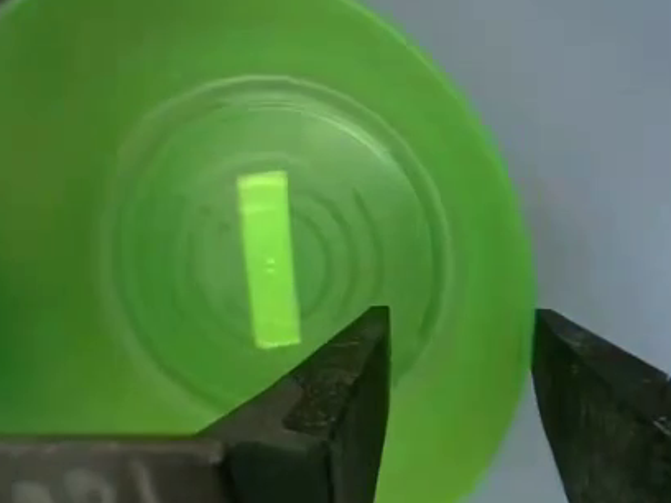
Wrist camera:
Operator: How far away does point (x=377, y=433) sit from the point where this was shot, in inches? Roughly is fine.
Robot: Approx. 3 inches.
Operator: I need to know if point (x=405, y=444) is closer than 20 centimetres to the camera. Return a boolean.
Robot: True
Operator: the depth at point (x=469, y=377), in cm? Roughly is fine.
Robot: Approx. 13 centimetres.
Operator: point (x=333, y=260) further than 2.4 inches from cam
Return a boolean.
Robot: True
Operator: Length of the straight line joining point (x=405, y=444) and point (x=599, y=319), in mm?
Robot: Approx. 56 millimetres.
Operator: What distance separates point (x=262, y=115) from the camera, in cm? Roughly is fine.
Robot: Approx. 14 centimetres.
